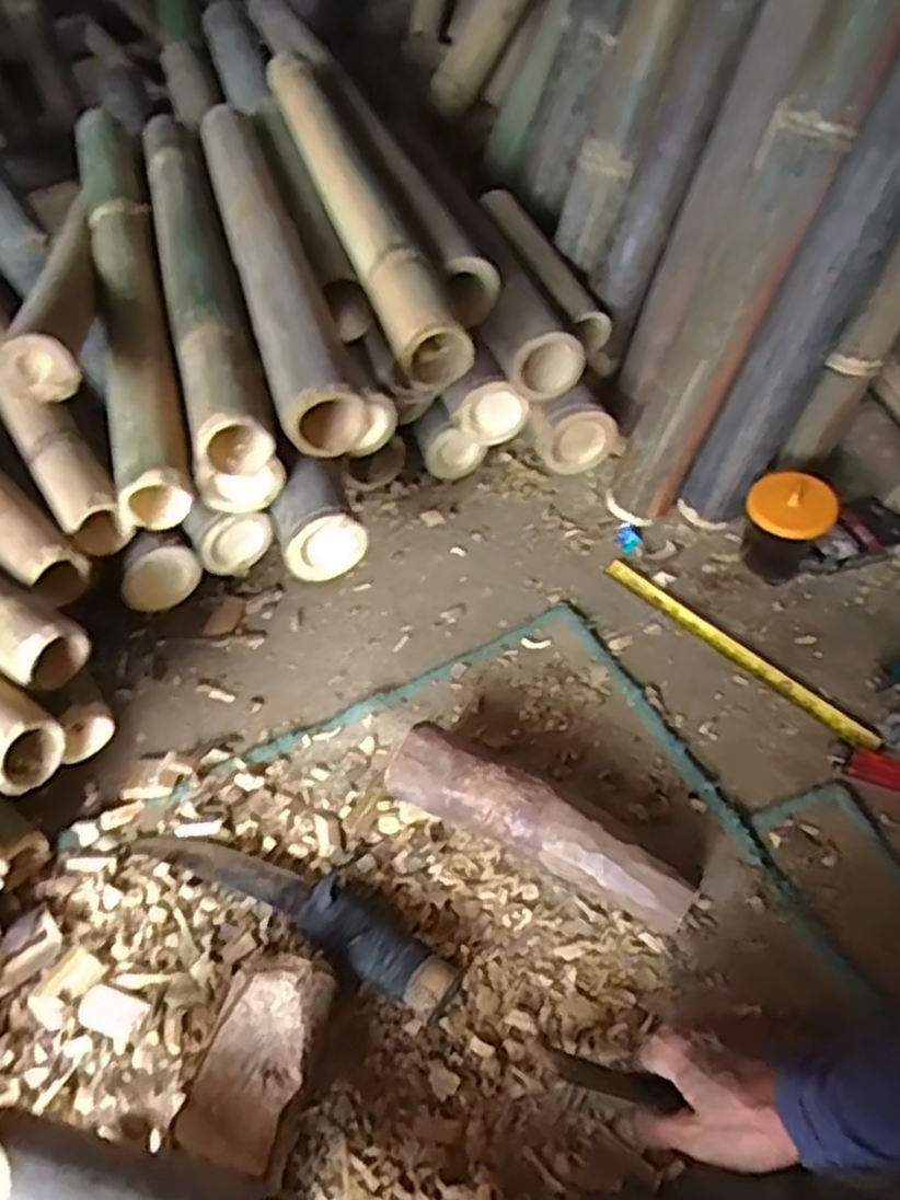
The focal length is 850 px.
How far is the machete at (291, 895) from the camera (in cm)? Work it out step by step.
Endpoints: (155, 838), (443, 1006)
Actual span ≈ 26.1 cm
Apparent span = √((443 − 155)² + (1006 − 838)²) = 333 px
Distance = focal length × actual span / apparent span = 850 × 26.1 / 333 = 66.6 cm
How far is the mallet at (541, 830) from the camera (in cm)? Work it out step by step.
Endpoints: (395, 750), (692, 904)
Actual span ≈ 26.3 cm
Apparent span = √((692 − 395)² + (904 − 750)²) = 335 px
Distance = focal length × actual span / apparent span = 850 × 26.3 / 335 = 66.7 cm
